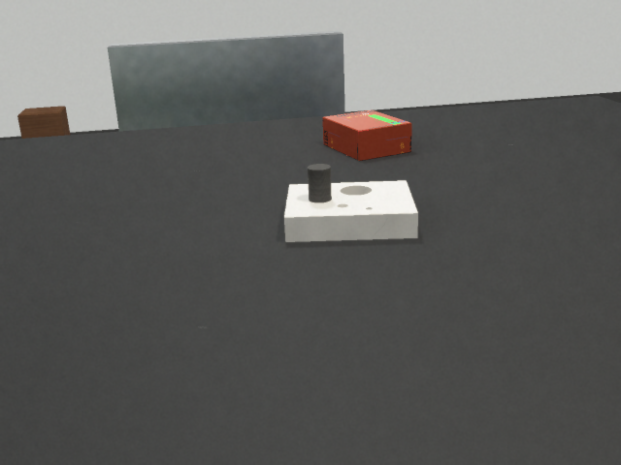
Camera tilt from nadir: 69 degrees
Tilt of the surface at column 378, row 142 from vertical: 0 degrees
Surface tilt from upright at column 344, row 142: 0 degrees
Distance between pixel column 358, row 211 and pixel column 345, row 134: 22.9 cm
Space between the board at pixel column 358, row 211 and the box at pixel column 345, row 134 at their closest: 13.2 cm
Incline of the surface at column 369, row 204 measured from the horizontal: 0 degrees
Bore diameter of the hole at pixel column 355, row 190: 2.5 cm
